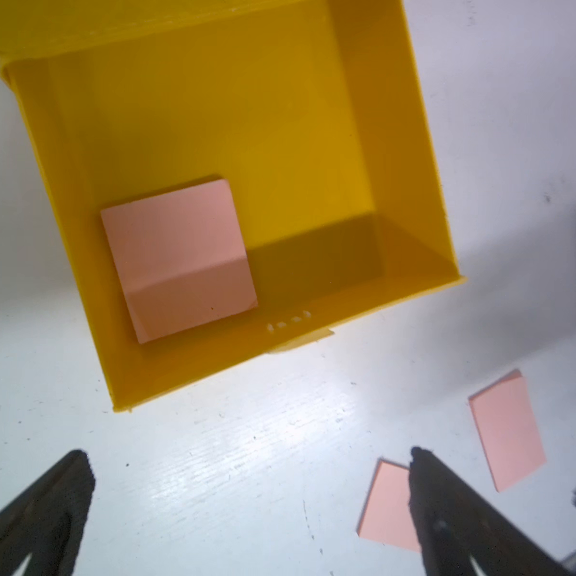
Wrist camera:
Prompt: How far ahead of the fingertips, in the direction they point, is the bottom drawer seen at (425, 199)?
Response: 12.2 centimeters

Prompt: Where does the bottom drawer seen at (425, 199) sit laterally compared with the fingertips?
Response: 9.6 centimeters right

Prompt: How far up or down in the gripper frame must the TCP shift to be aligned with the bottom drawer seen at (425, 199)?
Response: 4.6 centimeters up

